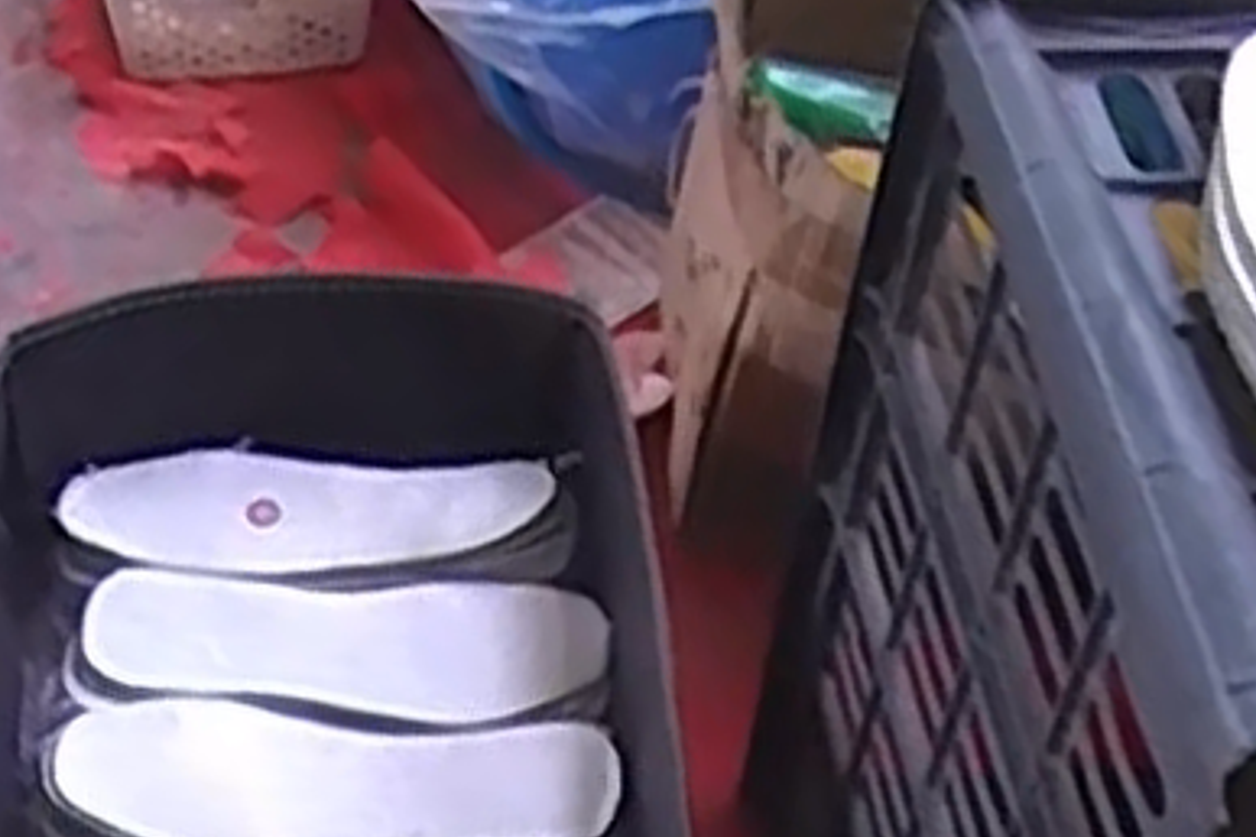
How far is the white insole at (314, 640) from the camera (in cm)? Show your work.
Edges: (78, 640), (609, 660)
Real size ≈ 23.0 cm
Size in the image = √((609 - 78)² + (660 - 640)²) = 531 px
Focal length ≈ 1970 px
Distance = focal length × real size / size in the image = 1970 × 23.0 / 531 = 85.3 cm
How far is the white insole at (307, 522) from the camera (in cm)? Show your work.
Edges: (54, 503), (538, 522)
Real size ≈ 22.1 cm
Size in the image = √((538 - 54)² + (522 - 503)²) = 484 px
Distance = focal length × real size / size in the image = 1970 × 22.1 / 484 = 90.0 cm
